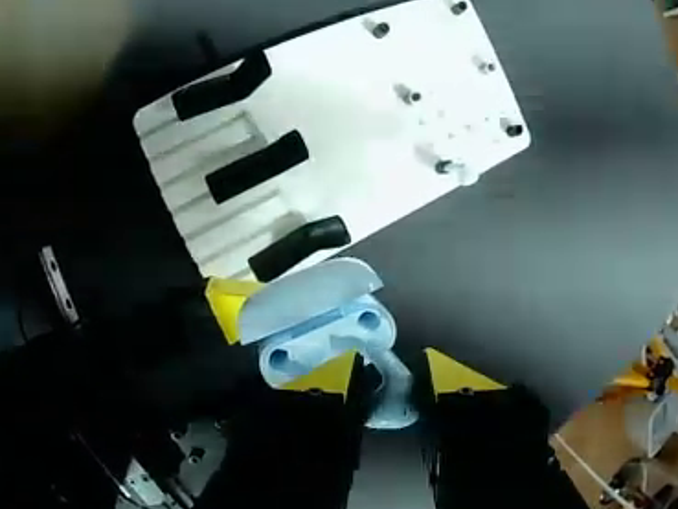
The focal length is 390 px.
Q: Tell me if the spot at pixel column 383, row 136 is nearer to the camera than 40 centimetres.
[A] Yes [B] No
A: [A]
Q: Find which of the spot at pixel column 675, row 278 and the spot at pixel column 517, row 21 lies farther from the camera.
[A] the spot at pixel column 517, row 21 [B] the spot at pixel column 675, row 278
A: [B]
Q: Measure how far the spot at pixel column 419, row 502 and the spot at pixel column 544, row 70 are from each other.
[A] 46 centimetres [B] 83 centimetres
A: [A]
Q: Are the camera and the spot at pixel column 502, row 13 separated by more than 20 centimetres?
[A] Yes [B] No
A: [A]
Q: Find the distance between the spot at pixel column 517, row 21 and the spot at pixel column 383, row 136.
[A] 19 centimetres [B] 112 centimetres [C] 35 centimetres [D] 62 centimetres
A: [A]
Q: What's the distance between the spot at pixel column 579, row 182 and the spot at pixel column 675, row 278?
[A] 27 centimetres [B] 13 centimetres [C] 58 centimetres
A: [A]
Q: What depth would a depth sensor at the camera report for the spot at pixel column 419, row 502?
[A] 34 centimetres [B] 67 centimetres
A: [A]
